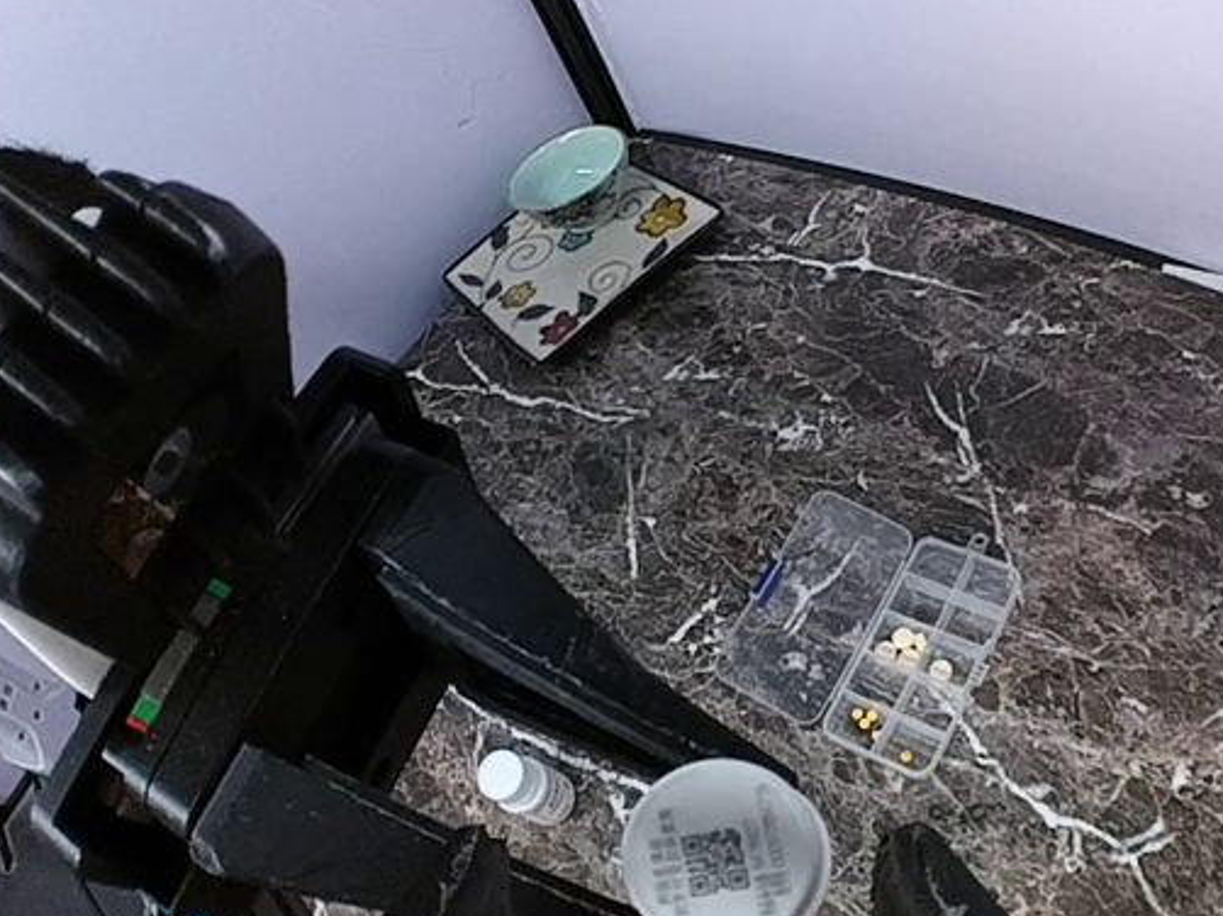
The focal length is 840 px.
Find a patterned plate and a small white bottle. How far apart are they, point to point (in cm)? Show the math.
Patterned plate: at (542, 281), depth ≈ 73.4 cm
Small white bottle: at (520, 783), depth ≈ 40.8 cm
Difference in the image plane ≈ 32.6 cm
Depth difference = 73.4 - 40.8 = 32.6 cm
Straight-line distance = sqrt(difference in the image plane^2 + depth difference^2) = sqrt(32.6^2 + 32.6^2) = 46.1 cm
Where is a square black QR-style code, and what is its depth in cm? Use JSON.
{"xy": [715, 856], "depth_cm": 9.7}
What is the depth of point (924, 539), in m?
0.46
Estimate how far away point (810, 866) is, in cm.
9.5
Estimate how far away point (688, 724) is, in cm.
12.4
